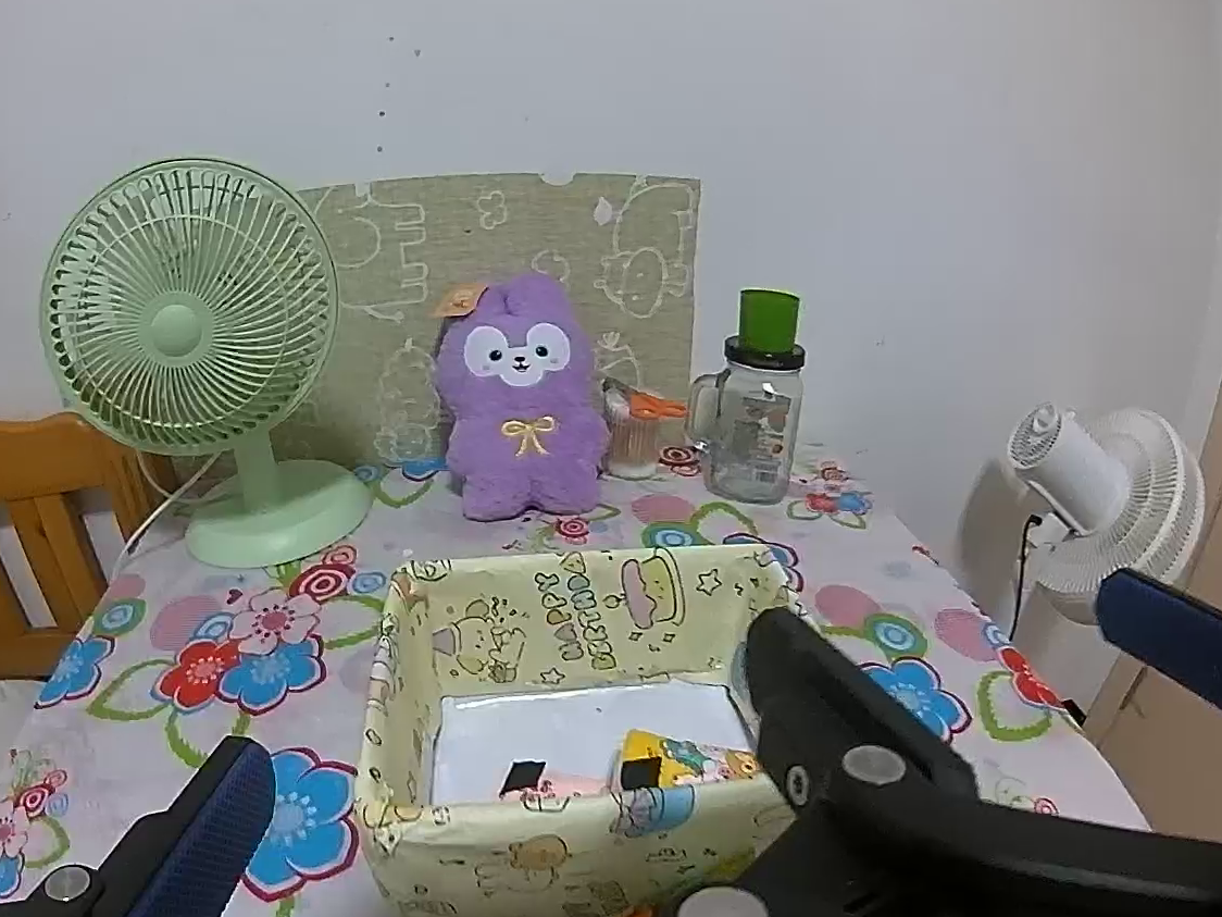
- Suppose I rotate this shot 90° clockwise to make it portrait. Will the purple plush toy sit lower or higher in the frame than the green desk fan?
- lower
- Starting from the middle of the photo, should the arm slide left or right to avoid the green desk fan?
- right
